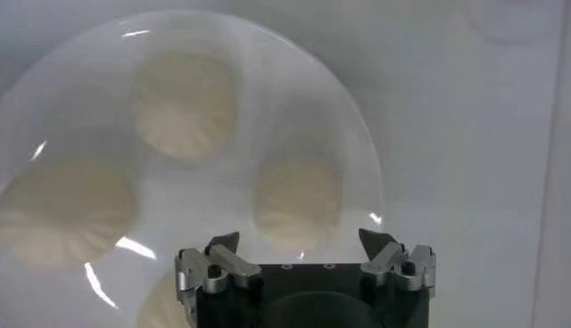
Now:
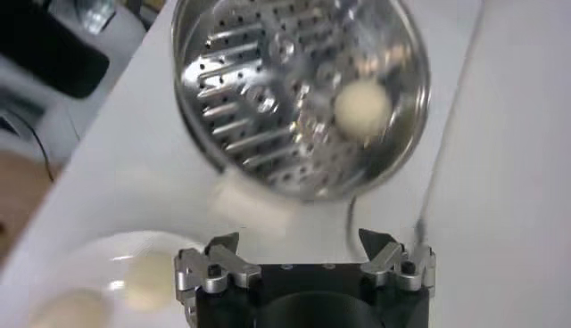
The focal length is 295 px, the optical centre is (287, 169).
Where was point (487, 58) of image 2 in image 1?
out of view
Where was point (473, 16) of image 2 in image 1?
out of view
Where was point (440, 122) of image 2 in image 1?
out of view
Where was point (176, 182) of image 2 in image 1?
out of view
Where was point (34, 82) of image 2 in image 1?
out of view
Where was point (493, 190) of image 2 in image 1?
out of view
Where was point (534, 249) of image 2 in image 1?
out of view
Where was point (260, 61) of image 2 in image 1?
out of view
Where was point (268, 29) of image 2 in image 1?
out of view
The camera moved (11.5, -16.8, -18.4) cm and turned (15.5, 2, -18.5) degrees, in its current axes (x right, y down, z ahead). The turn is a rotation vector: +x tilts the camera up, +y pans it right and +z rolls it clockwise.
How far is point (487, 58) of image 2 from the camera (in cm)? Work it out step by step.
Match in image 1: out of view, so can't triangulate
Estimated depth ≈ 67.1 cm
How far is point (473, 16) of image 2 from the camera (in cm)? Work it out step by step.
Match in image 1: out of view, so can't triangulate
Estimated depth ≈ 69.0 cm
